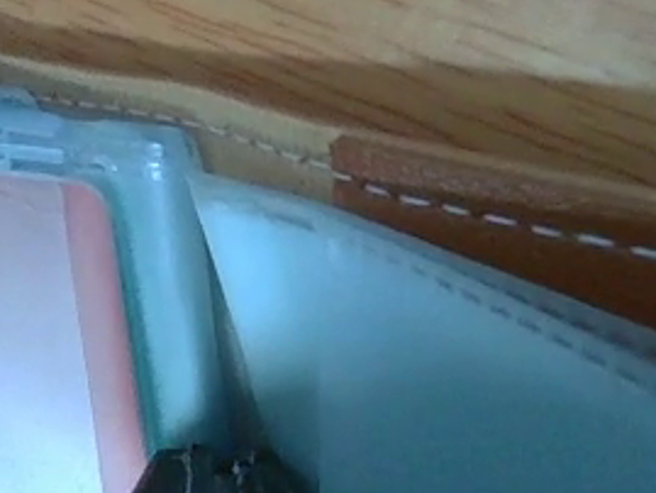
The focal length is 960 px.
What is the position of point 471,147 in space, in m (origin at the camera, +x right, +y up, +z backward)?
(0.010, 0.007, -0.070)

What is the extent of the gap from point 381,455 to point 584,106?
0.111 feet

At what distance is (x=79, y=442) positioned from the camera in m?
0.095

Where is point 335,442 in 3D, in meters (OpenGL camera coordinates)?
(0.000, -0.017, -0.084)

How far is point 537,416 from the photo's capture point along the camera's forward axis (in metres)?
0.073

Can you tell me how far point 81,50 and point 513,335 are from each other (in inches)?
1.86

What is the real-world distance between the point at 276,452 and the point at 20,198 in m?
0.032

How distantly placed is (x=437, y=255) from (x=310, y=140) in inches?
0.53

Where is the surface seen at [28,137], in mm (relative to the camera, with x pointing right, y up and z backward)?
(-26, 9, -82)

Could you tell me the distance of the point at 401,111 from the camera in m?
0.072

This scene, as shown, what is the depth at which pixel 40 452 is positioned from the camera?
9.9 centimetres

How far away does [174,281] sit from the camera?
0.275 feet

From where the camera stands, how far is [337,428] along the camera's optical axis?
83mm

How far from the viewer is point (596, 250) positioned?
6.8 cm

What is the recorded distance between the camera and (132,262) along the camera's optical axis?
0.271 ft

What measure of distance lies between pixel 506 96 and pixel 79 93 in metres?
0.044

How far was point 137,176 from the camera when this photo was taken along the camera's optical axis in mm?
79
